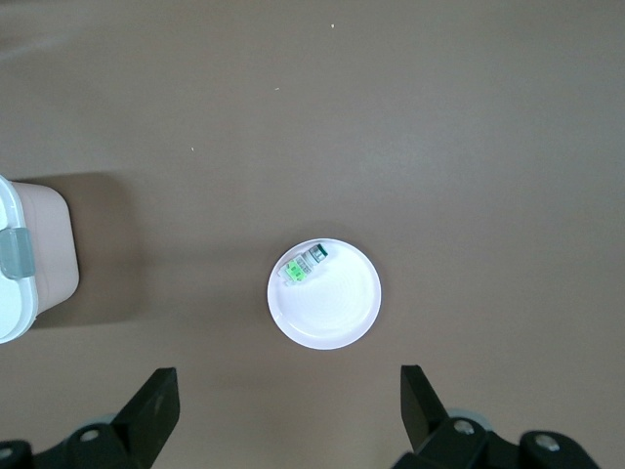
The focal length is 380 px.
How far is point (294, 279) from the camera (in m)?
0.601
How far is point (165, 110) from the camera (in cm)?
60.7
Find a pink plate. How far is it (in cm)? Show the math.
Location: (337, 314)
Endpoints: (267, 294), (381, 294)
Size in the image = 381 - 267 = 114 px
Physical size ≈ 18.6 cm
Distance = focal length × physical size / size in the image = 380 × 18.6 / 114 = 62.0 cm
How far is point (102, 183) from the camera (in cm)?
62.3
